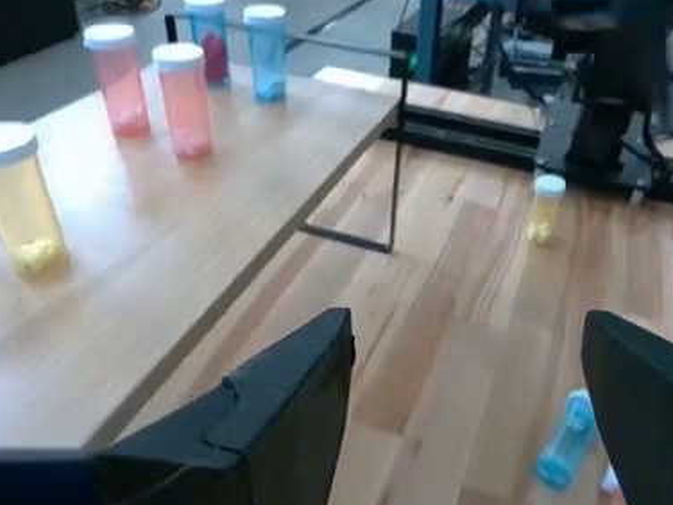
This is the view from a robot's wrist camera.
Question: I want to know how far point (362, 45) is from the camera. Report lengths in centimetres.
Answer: ~323.6 cm

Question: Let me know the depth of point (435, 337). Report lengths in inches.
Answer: ~17.2 in

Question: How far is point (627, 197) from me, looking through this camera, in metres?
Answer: ~0.588 m

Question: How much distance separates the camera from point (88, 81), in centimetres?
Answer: ~288.1 cm

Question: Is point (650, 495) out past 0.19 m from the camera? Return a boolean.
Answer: false

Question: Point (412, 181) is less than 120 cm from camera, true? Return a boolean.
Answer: true

